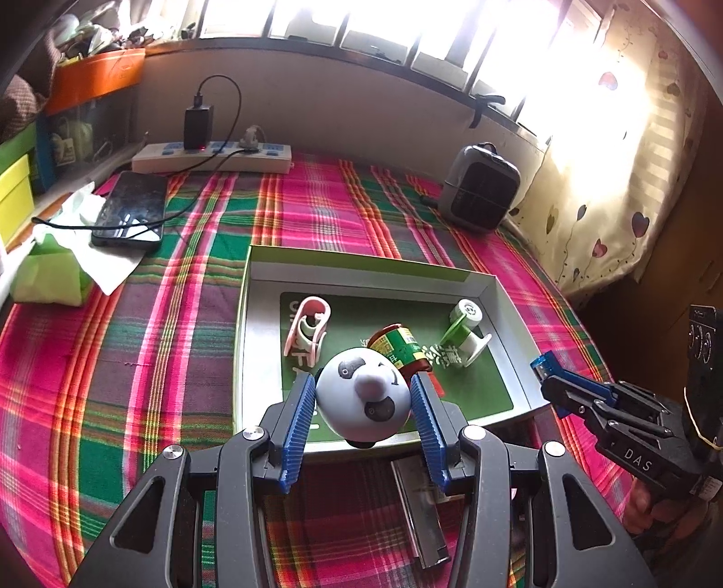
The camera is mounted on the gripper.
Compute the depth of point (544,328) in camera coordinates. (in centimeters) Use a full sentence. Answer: By my estimate, point (544,328) is 31.0 centimetres from the camera.
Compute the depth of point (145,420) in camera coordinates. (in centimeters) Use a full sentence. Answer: By my estimate, point (145,420) is 11.9 centimetres from the camera.
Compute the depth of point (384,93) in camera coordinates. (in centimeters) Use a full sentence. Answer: By my estimate, point (384,93) is 41.4 centimetres from the camera.
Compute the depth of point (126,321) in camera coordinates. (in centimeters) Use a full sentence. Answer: By my estimate, point (126,321) is 15.3 centimetres from the camera.
